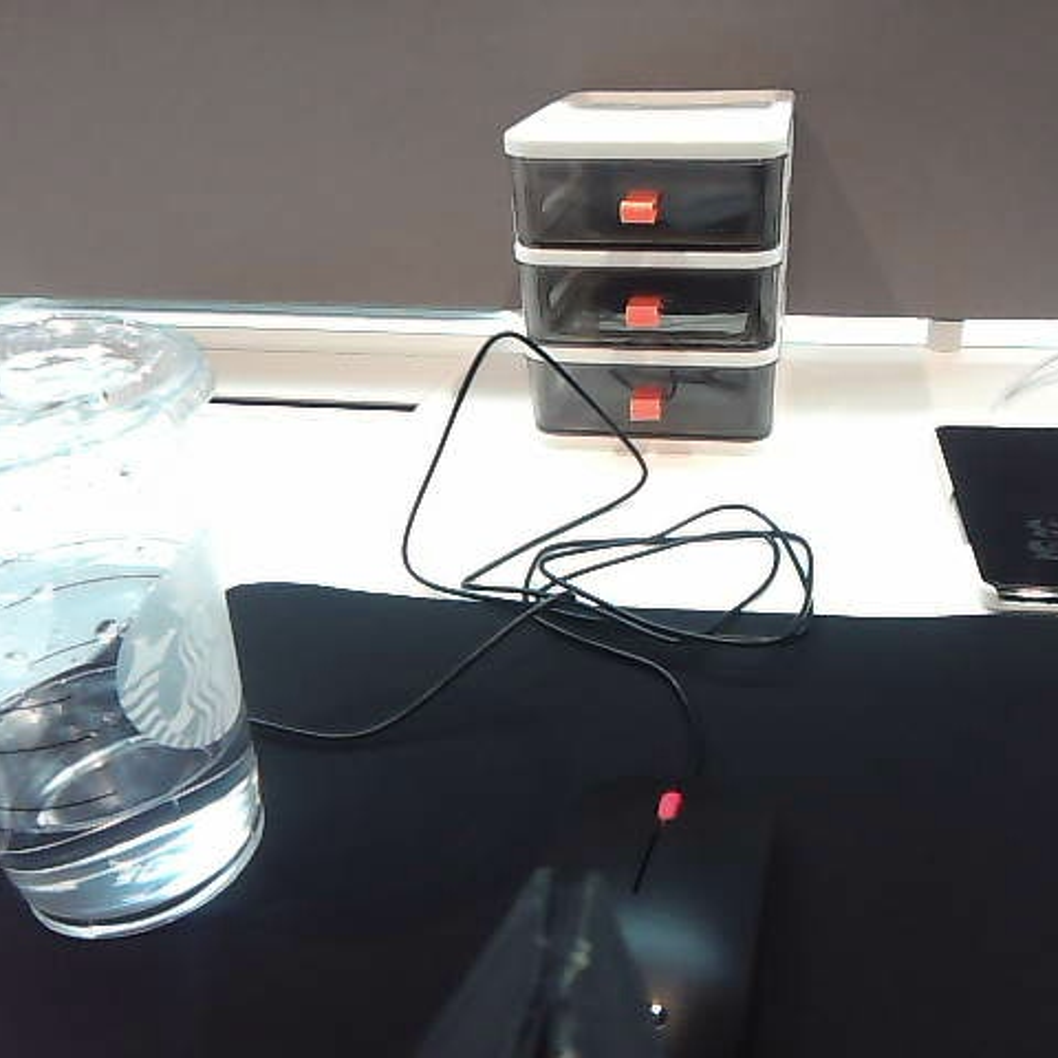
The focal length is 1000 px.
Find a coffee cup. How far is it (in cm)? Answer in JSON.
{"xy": [87, 640], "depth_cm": 22.4}
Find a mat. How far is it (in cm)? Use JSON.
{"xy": [918, 818], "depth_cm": 29.8}
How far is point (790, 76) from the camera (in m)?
0.575
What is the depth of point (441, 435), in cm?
55.3
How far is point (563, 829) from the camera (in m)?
0.273
